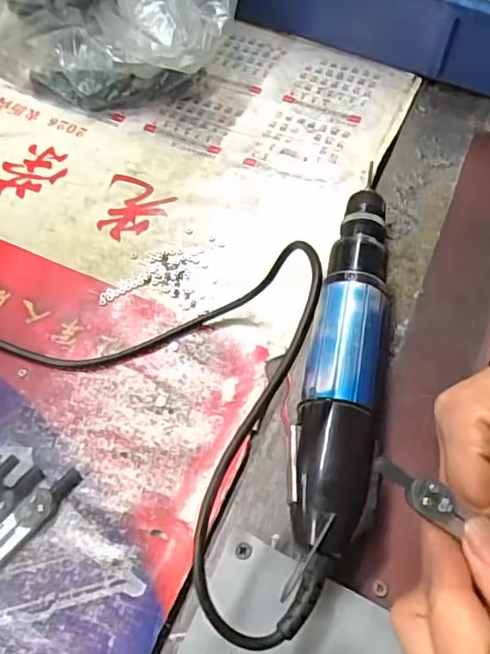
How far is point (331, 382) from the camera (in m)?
0.289
